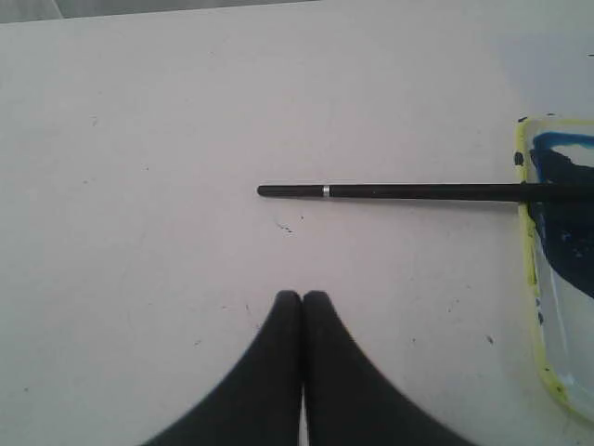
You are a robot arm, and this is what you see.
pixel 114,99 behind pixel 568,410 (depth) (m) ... 0.275
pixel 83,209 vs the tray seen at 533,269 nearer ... tray seen at 533,269
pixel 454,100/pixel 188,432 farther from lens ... pixel 454,100
